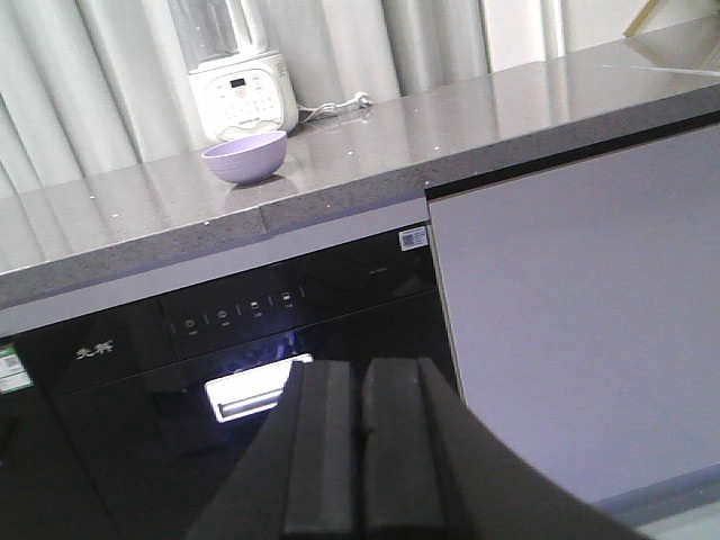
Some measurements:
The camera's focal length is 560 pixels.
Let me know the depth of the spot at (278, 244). 779 mm
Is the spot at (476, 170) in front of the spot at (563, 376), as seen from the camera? yes
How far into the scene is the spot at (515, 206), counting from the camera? 811 mm
